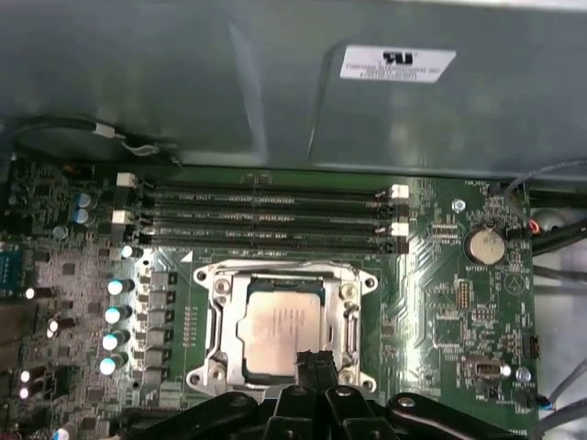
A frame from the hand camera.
Q: Along the camera's depth axis, how much farther is the point at <74, 60> than the point at <315, 15>?
A: roughly 1.1 inches
Q: which of the point at <453, 105> and the point at <397, 61> does the camera see from farther away
A: the point at <453, 105>
Q: Could you estimate how far the point at <286, 390> is from the camera?
A: roughly 4.3 inches
Q: how far is it the point at <172, 46> to the point at <397, 61>
A: roughly 2.5 inches
Q: What's farther from the viewpoint: the point at <546, 167> or the point at <172, 46>?
A: the point at <546, 167>
